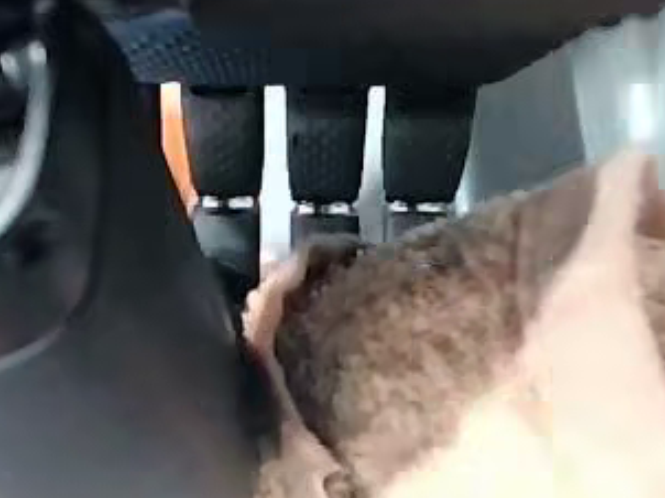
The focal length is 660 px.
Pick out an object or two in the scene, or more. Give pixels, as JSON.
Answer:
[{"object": "bunched fabric", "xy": [558, 468]}]

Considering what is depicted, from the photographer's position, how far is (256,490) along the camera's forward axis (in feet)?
0.34

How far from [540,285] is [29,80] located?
77mm

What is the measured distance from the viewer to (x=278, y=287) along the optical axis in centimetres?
10.6

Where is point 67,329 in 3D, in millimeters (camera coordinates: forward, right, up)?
(63, -26, -8)

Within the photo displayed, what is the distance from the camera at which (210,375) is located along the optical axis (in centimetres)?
8.9

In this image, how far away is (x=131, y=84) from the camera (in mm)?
70

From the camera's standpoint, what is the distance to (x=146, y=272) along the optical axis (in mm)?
71

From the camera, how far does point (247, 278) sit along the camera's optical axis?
119 mm

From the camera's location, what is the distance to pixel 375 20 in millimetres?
67

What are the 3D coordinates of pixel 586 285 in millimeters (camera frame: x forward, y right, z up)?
(103, 37, -5)

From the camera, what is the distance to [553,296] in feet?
0.34

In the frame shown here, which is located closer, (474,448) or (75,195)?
(75,195)

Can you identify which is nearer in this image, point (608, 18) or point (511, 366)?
point (608, 18)

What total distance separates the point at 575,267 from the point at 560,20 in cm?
4.5

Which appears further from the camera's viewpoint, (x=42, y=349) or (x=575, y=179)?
(x=575, y=179)

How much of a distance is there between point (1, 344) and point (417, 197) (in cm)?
8.6

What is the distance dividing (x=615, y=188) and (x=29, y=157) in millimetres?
85
